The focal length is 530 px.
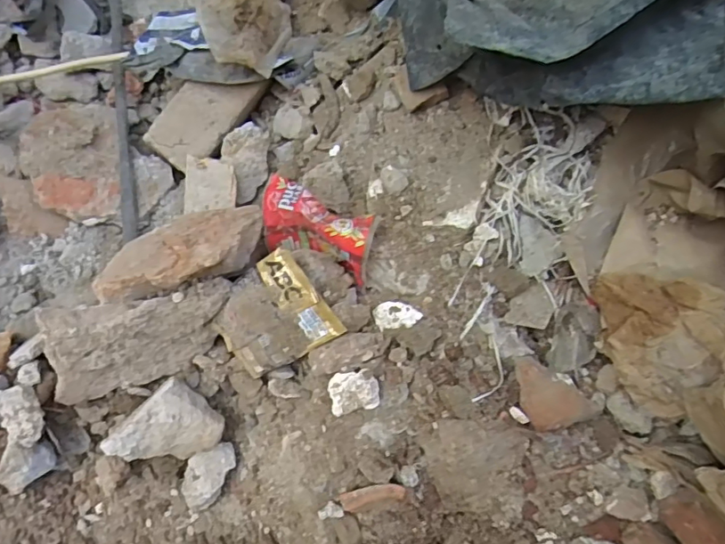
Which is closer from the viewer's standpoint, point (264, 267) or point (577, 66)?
point (577, 66)

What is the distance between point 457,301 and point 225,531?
0.290 metres

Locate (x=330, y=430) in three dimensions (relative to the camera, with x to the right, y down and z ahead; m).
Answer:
(-0.027, 0.130, 0.449)

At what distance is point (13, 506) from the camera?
447 mm

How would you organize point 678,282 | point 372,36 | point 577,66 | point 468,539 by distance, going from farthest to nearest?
point 372,36 → point 468,539 → point 678,282 → point 577,66

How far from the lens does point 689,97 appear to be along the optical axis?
1.069 ft

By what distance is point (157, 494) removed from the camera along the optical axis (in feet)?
1.574

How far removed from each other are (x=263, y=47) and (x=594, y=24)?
11.45 inches

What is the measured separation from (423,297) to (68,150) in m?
0.378

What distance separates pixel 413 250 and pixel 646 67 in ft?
0.681

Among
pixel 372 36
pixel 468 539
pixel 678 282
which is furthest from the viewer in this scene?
pixel 372 36

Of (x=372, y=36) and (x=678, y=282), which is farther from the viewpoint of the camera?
(x=372, y=36)

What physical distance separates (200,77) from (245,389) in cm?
30.2

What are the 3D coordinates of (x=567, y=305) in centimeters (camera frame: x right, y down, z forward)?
(17.0, 2.7, 45.5)

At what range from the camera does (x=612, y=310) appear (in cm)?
43.3

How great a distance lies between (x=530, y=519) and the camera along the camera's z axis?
480mm

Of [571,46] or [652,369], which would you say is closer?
[571,46]

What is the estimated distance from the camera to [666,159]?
431 mm

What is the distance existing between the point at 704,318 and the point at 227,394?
1.313 ft

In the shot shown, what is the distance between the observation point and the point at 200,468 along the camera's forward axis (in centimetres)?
47.9

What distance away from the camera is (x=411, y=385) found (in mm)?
449

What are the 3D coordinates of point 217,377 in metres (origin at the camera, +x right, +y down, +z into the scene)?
(-0.134, 0.097, 0.494)

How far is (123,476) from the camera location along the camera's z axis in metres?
0.459
